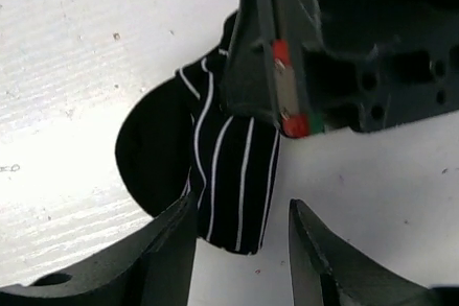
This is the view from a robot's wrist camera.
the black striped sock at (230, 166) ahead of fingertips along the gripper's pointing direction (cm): 2.8
